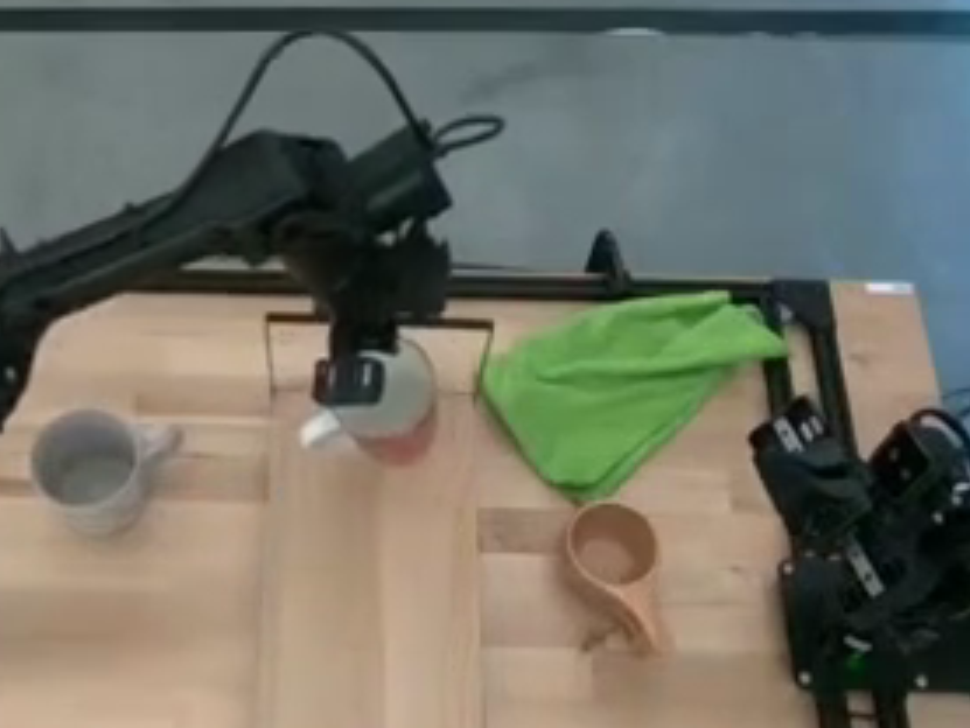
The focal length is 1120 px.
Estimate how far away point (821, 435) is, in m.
0.83
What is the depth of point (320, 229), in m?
0.76
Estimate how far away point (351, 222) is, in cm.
76.3
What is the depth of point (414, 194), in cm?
78.6
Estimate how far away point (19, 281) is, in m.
0.73
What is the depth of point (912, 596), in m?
0.72
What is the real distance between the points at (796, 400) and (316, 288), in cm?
37.0
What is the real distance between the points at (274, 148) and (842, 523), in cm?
45.9
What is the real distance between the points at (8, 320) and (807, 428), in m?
0.58
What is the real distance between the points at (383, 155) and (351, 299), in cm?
12.1
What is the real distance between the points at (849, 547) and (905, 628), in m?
0.20
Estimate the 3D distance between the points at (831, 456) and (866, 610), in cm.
11.5
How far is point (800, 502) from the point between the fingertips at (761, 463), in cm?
4.1
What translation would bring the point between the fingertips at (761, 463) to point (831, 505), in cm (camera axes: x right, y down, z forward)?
5.0, 2.9, 0.6
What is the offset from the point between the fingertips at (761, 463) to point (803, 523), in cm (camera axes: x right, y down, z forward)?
3.6, 4.1, 1.9
